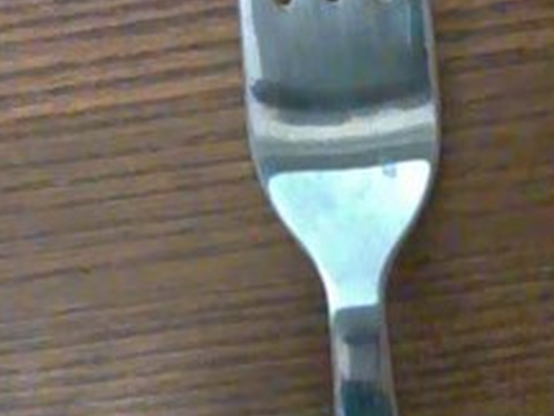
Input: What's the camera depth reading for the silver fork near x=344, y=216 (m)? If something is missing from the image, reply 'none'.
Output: 0.113m
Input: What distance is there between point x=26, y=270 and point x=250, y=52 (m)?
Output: 0.044m
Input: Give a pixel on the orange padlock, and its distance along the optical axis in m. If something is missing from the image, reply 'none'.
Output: none
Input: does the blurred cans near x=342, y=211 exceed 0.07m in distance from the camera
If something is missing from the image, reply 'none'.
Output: none
